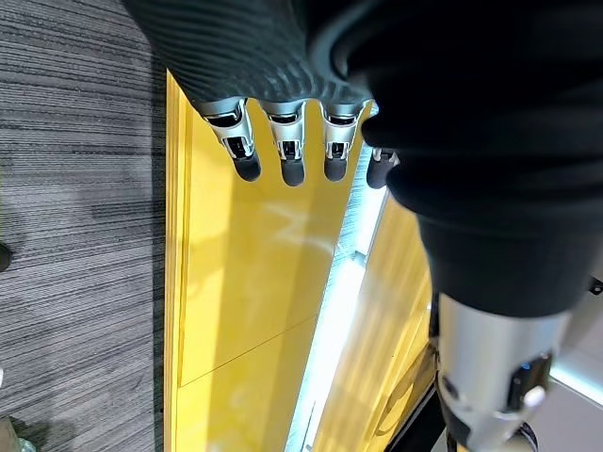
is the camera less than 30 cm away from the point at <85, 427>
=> No.
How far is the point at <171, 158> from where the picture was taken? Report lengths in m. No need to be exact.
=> Somewhere near 0.41 m.
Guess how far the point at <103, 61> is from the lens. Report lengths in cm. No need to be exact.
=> Approximately 44 cm.
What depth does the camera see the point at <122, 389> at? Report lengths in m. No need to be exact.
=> Roughly 0.65 m.
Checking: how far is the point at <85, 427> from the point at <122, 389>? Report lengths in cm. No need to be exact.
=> I get 9 cm.
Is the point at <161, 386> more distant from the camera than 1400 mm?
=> No.
